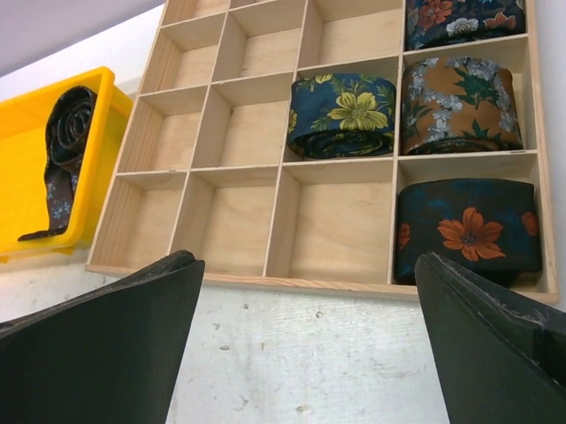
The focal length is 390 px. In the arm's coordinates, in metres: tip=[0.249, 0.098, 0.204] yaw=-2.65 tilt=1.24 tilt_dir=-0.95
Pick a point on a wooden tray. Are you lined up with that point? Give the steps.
Wooden tray: pixel (285, 220)
Going straight down, the gripper lands at: (395, 309)
Error right in the picture ≈ -0.096 m
Error up in the picture ≈ 0.085 m
Picture right, in the arm's axes = (cos(yaw), sin(yaw)) = (cos(-2.65), sin(-2.65)) = (-0.882, -0.472)
Picture up, in the arm's axes = (-sin(yaw), cos(yaw)) = (0.472, -0.882)
Move = error right × picture right + error up × picture up = -0.096 × (-0.882, -0.472) + 0.085 × (0.472, -0.882) = (0.125, -0.030) m
New position = tip + move = (0.249, 0.098) + (0.125, -0.030) = (0.374, 0.068) m
Length of the move = √(0.125² + (-0.030)²) = 0.129 m
Lined up (within 0.02 m)? 0.129 ≥ 0.02, so no
